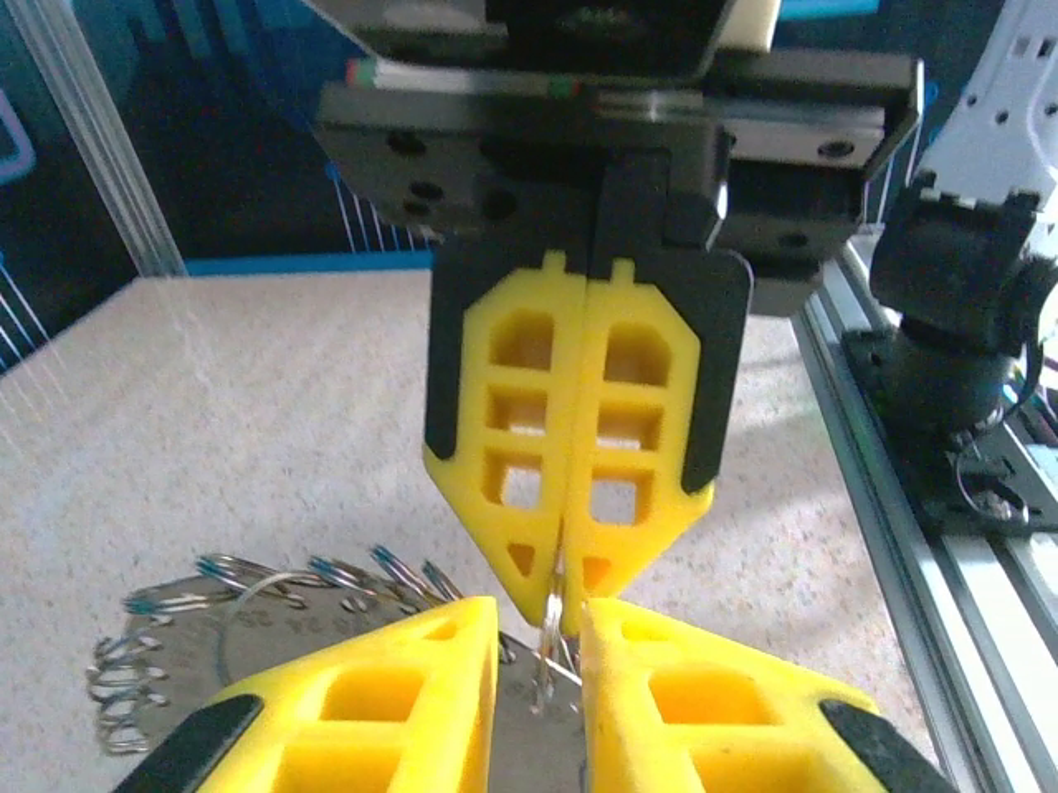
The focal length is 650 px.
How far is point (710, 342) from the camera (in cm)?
10.4
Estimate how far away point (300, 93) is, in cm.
66.0
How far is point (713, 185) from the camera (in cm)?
10.2
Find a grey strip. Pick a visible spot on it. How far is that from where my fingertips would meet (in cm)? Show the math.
Where the fingertips would meet: pixel (537, 631), depth: about 9.3 cm
Grey strip: pixel (53, 37), depth: about 63.6 cm
Ahead = object depth - fingertip depth = 63.6 - 9.3 = 54.3 cm
Right of the fingertips: about -47.5 cm
Down from the fingertips: about -39.2 cm
Total distance = sqrt(ahead^2 + right^2 + down^2) = sqrt(54.3^2 + (-47.5)^2 + (-39.2)^2) = 82.1 cm
